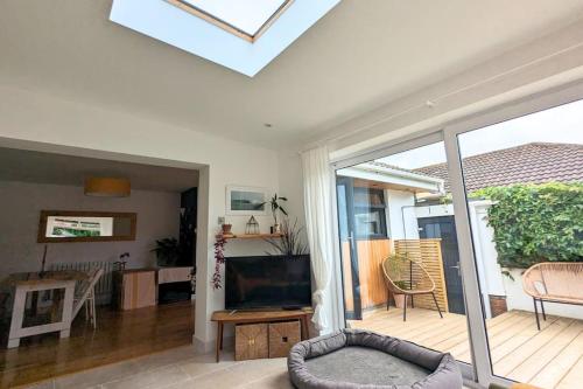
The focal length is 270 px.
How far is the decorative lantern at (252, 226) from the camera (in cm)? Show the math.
Endpoints: (252, 215), (252, 234)
Physical span ≈ 24.0 cm
Span in pixels = 234 − 215 = 19 px
Distance = focal length × physical span / span in pixels = 270 × 24.0 / 19 = 341.1 cm
